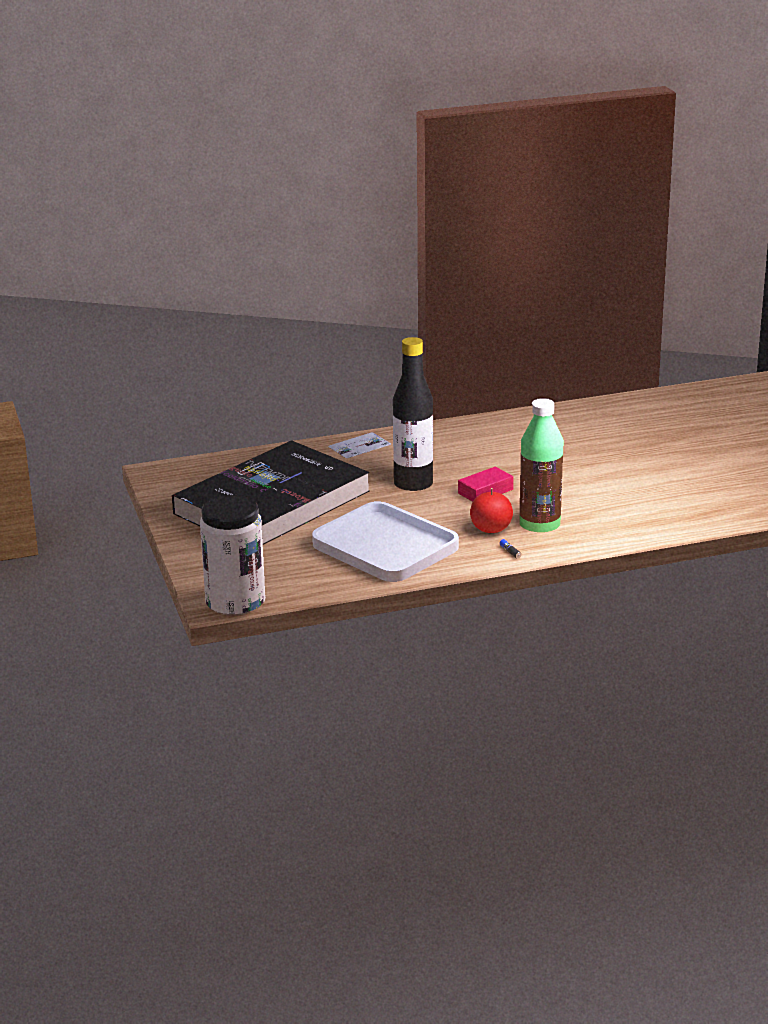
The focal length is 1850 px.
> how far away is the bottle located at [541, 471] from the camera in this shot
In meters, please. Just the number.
2.62
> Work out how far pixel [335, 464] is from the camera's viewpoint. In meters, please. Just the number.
2.80
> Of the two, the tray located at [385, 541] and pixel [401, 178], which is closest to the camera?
tray located at [385, 541]
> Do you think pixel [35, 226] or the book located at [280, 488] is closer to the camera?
book located at [280, 488]
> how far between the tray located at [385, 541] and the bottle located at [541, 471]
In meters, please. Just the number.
0.24
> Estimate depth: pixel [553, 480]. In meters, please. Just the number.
2.63
